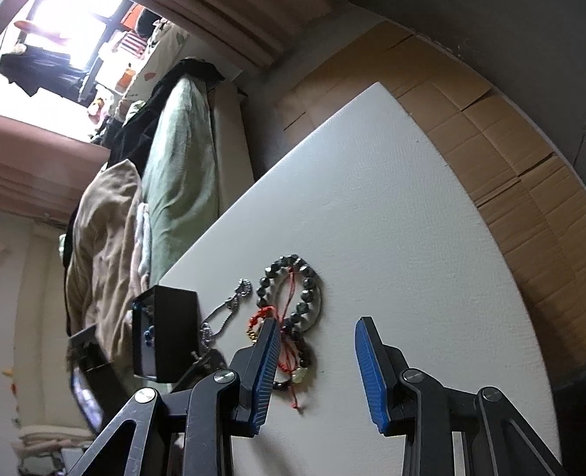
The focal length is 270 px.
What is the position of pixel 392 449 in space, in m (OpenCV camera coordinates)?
(0.060, 0.133, 0.122)

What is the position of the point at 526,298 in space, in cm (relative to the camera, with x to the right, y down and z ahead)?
(45.9, 11.0, 37.1)

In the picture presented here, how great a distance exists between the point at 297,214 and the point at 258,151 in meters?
0.986

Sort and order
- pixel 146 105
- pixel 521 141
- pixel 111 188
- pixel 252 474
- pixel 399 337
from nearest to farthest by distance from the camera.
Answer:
pixel 399 337 < pixel 252 474 < pixel 521 141 < pixel 111 188 < pixel 146 105

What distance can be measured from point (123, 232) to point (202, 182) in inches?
9.90

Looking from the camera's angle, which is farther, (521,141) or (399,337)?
(521,141)

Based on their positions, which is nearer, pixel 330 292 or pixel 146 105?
pixel 330 292

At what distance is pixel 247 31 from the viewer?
3.523ft

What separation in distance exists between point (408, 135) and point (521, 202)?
1.552 feet

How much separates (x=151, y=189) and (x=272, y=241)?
0.573 metres

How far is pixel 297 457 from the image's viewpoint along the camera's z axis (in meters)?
0.165

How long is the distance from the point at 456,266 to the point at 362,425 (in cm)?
11.8

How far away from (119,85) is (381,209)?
81.73 inches

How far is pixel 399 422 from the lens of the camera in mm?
59

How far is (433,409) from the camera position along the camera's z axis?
55 mm

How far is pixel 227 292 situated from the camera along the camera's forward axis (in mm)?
275

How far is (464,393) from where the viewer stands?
2.46 inches

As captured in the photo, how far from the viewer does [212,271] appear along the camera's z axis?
30.6 centimetres

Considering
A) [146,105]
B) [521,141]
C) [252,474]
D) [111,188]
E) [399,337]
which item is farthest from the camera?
[146,105]

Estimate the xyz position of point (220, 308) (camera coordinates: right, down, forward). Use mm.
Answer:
(-81, 76, 280)

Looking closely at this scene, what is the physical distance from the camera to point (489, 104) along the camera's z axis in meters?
0.502

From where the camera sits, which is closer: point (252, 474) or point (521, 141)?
point (252, 474)

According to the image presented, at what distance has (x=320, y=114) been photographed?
36.65 inches
